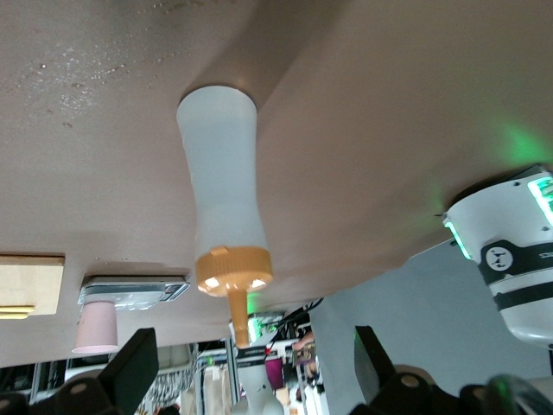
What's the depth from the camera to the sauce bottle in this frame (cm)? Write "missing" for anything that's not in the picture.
23.3 centimeters
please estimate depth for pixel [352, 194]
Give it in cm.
50.6 centimeters
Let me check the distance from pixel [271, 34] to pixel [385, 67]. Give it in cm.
10.8 centimeters
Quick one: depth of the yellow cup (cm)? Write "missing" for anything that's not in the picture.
missing
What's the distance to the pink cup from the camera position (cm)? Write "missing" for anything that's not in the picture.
61.3 centimeters
